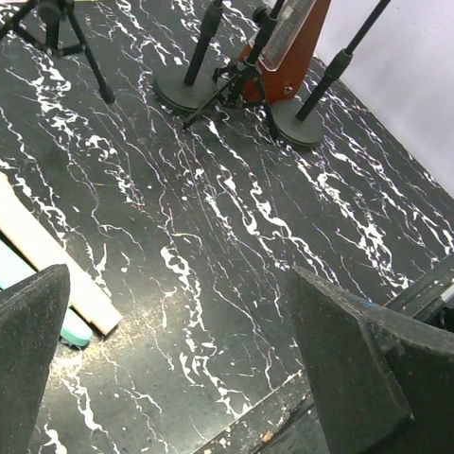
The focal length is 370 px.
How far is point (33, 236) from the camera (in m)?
0.38
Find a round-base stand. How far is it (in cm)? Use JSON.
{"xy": [183, 98], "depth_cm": 58.1}
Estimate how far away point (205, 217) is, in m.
0.50
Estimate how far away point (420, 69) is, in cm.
68.8
